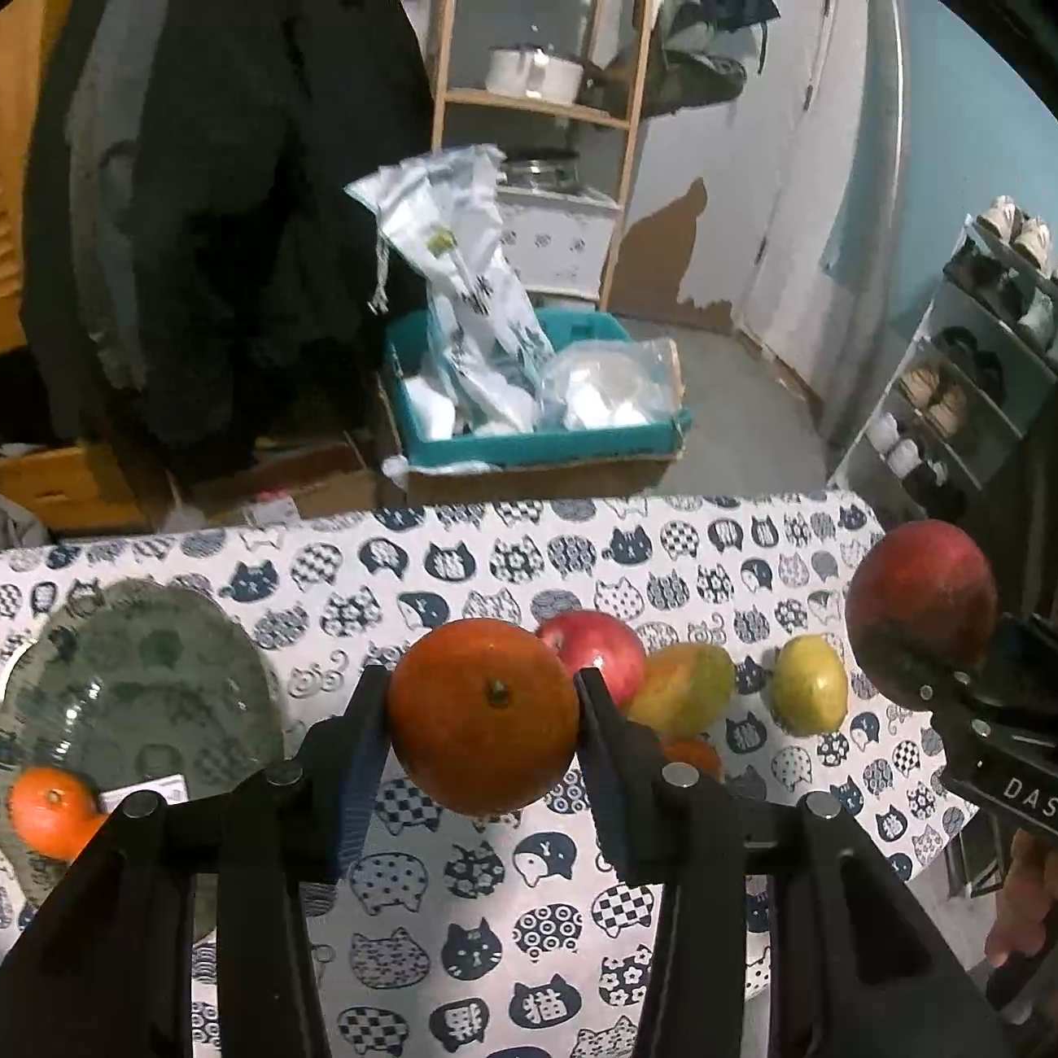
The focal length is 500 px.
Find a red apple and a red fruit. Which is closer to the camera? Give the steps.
Red apple: at (583, 637), depth ~ 28.2 cm
Red fruit: at (895, 618), depth ~ 12.6 cm
Comparison: 12.6 < 28.2
Closer to the camera: red fruit
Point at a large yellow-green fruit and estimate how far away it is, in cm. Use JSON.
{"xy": [809, 684], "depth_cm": 30.3}
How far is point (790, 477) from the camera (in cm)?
115.5
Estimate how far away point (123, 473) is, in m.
0.66
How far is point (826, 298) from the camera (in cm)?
126.1
